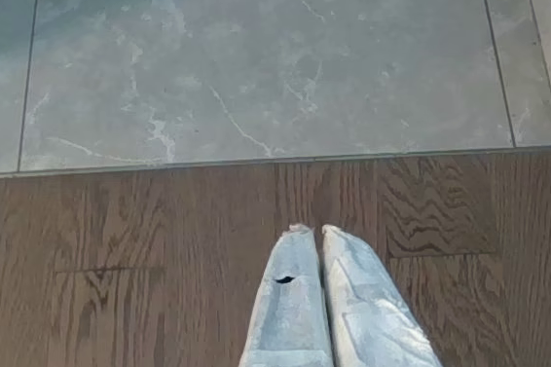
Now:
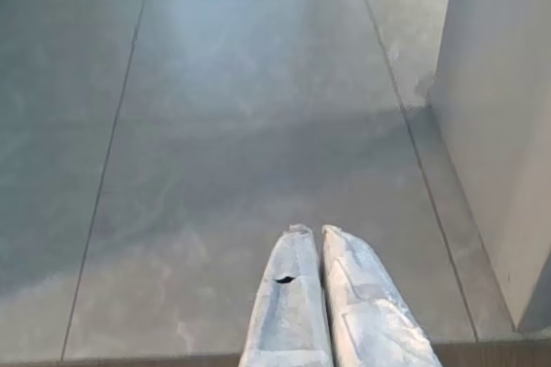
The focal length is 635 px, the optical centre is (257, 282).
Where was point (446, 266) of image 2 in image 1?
[485, 45]
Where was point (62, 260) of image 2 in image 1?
[5, 36]
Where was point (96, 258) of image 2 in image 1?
[48, 34]
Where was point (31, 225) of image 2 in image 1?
out of view
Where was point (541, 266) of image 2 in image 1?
out of view
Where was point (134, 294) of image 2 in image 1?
[99, 84]
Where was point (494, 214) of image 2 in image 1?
out of view
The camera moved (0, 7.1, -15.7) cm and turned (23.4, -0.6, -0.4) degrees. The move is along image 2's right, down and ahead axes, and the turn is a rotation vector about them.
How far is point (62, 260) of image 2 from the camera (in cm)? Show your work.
Match in image 1: (5, 36)
Lens distortion: small
Without the rotation = (5, 36) rotated by (-23.4, 0.6, 0.4) degrees = (30, 305)
Disparity in y = 305 − 260 = 45 px
Pixels from centre = 305 − 282 = 23 px
Depth = (focal length × move down − pixels from centre × move ahead) / disparity = (635 × 7.1 − 23 × (-15.7)) / 45 = (4508.5 − (-361.1)) / 45 = 4869.6 / 45 = 108.2 cm
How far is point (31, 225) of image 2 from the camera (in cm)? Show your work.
Match in image 1: out of view, so can't triangulate
Depth by eye ≈ 114.8 cm
